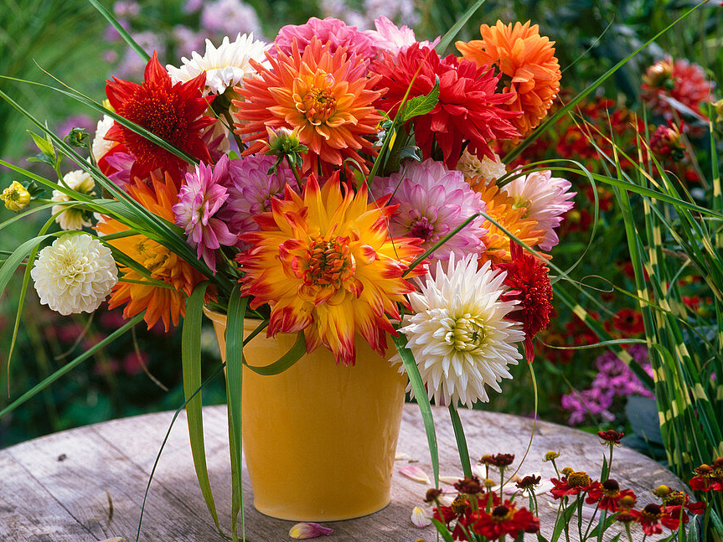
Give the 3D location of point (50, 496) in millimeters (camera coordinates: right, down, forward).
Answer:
(-327, 237, 885)

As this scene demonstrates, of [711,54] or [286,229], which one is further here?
[711,54]

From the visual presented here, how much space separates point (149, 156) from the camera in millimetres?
722

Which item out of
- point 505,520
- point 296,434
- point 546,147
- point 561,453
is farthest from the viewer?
point 546,147

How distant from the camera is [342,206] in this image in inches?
26.2

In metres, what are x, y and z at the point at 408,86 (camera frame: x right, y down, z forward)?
(0.04, -0.15, 0.69)

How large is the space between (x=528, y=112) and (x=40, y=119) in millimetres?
1562

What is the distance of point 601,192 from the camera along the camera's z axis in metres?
1.49

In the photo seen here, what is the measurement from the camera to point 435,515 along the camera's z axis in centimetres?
65

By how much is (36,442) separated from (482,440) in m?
0.55

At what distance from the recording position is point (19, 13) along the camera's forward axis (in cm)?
188

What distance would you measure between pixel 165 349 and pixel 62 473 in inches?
63.2

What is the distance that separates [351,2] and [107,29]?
2.72 feet

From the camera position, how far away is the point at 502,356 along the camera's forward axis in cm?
67

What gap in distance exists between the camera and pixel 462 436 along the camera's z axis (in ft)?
2.12

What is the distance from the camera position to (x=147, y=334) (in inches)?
99.5

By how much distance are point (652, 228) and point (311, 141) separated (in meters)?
0.42

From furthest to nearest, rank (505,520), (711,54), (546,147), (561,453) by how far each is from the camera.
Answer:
(711,54), (546,147), (561,453), (505,520)

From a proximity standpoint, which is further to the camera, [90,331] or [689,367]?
[90,331]

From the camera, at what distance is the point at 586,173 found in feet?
2.06

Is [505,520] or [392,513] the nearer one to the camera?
[505,520]

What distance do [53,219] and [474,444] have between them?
55 cm

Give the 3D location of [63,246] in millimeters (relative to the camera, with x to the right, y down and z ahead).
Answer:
(-250, -20, 708)
